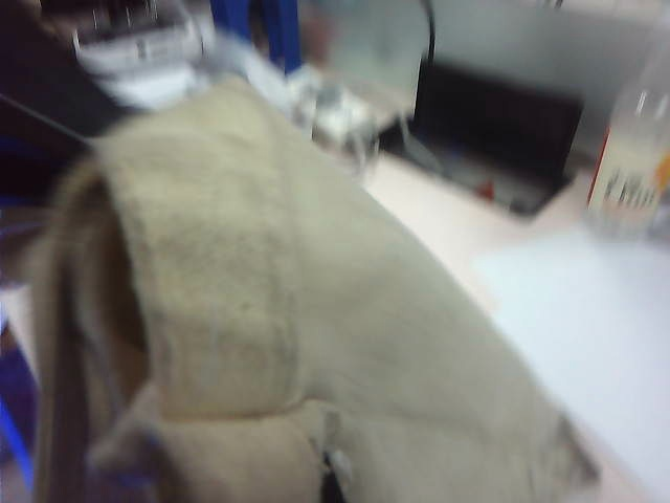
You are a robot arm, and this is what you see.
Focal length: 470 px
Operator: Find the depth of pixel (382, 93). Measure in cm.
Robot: 77 cm
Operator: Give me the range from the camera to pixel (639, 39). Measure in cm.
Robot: 49 cm
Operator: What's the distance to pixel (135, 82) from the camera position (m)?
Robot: 0.67 m
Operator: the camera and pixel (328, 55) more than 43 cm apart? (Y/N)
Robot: Y
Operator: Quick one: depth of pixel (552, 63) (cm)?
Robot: 57 cm
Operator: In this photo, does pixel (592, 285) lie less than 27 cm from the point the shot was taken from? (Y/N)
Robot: N
